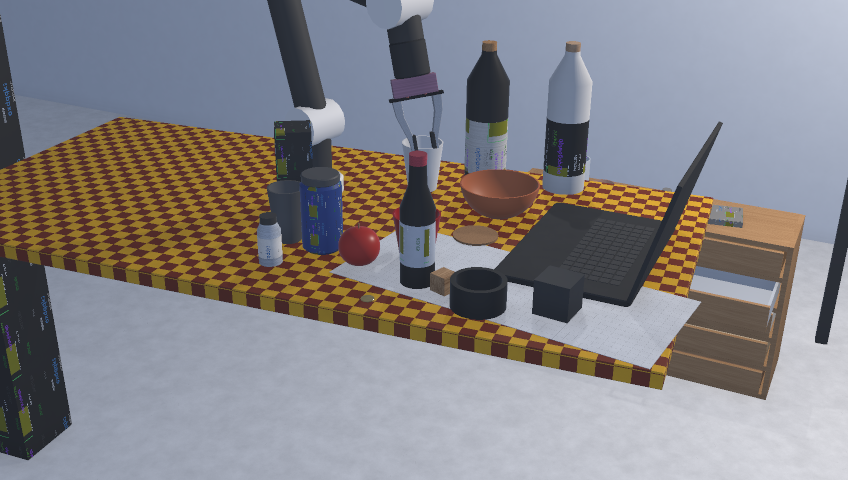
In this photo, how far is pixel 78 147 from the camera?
2263 millimetres

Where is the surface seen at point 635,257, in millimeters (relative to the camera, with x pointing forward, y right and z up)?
(1709, 377, -31)

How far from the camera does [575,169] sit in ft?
6.55

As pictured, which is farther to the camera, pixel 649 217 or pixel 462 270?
pixel 649 217

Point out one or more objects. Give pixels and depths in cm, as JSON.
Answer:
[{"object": "bottle", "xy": [487, 112], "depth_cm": 194.3}]

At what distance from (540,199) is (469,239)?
0.867 feet

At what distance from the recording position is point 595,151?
4.31 m

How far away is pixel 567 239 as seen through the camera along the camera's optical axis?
1.78 meters

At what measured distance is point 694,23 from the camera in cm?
391.0

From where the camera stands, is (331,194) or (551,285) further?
(331,194)

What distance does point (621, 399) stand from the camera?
2.94 meters

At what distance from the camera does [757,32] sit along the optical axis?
381.4cm

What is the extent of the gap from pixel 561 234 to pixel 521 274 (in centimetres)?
19.1

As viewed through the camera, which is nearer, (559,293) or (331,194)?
(559,293)

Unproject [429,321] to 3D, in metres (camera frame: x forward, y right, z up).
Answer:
(1.521, 0.009, -0.129)

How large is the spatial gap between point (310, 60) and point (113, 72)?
390.9 centimetres

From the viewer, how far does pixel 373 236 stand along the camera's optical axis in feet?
5.49

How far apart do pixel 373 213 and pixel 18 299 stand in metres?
1.15
